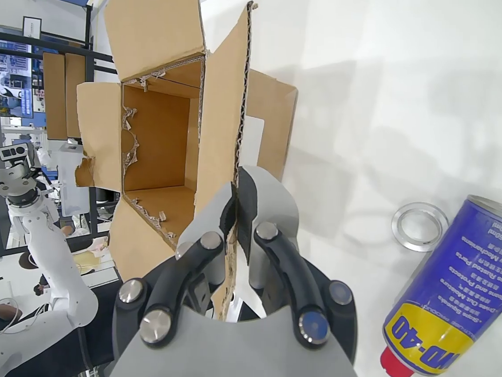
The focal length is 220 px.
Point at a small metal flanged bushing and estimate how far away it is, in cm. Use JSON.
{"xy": [426, 244], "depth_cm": 21.8}
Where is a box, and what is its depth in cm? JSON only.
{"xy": [162, 135], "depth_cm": 49.1}
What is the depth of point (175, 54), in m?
0.232
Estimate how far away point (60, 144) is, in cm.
79.4
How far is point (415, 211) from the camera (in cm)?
22.5
